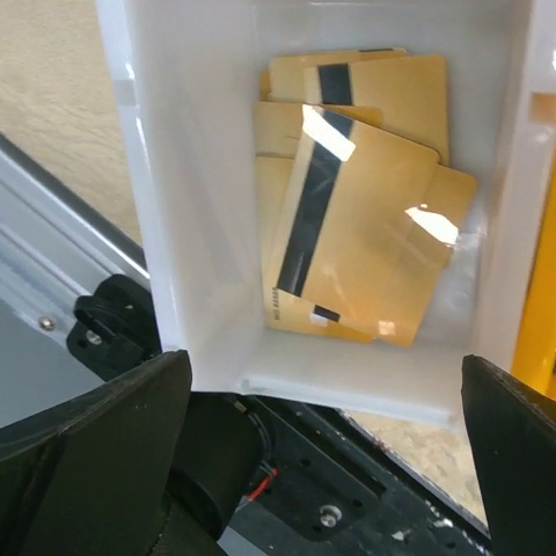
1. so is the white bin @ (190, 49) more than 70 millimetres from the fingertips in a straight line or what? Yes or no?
Yes.
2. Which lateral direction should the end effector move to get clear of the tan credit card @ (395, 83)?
Left.
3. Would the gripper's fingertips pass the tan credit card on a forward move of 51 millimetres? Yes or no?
No.
